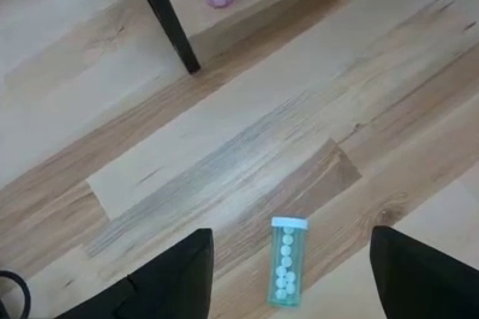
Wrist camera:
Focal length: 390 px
Question: How far apart are the fingertips and the teal bottle located at [285, 274] in cm?
Answer: about 18 cm

